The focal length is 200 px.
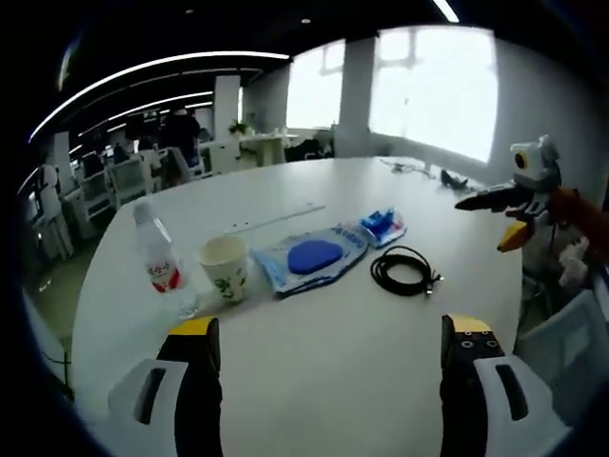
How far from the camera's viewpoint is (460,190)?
2.995 ft

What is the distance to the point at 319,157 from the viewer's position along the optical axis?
2470 millimetres

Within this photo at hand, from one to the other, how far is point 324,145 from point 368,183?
2140mm

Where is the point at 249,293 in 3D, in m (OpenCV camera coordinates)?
(-0.115, 0.092, 0.287)

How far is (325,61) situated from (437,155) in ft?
8.743

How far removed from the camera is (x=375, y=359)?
207 millimetres

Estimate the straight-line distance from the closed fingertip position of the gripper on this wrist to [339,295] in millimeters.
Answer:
181

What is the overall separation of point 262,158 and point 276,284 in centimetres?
371.6

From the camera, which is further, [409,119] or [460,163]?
[409,119]

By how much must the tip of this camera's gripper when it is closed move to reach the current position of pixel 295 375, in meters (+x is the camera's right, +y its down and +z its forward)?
(-0.030, 0.110, 0.062)

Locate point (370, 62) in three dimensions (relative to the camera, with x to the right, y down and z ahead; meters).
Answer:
(0.672, -2.493, 2.097)

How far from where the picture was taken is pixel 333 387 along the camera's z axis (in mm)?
176

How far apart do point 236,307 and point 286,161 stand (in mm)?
2714

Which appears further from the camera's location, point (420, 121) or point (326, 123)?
point (326, 123)

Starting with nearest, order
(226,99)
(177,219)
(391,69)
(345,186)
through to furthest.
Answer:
1. (177,219)
2. (345,186)
3. (391,69)
4. (226,99)

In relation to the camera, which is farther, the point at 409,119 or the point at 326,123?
the point at 326,123

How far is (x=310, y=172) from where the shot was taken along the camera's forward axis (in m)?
0.908

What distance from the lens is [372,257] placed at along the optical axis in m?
0.385

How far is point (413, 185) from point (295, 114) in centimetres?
386.2

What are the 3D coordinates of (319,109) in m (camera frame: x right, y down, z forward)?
(-0.096, -2.295, 3.251)

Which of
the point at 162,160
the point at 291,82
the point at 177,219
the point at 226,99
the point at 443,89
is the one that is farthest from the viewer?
the point at 226,99

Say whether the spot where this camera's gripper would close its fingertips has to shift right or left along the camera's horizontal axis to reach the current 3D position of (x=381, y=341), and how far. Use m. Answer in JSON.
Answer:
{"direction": "right", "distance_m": 0.076}

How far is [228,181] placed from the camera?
30.25 inches

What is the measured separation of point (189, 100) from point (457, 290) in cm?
658.5

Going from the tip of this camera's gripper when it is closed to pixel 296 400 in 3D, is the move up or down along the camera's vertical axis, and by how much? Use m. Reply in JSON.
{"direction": "down", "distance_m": 0.126}

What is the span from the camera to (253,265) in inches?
13.58

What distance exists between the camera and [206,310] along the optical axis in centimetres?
24.7
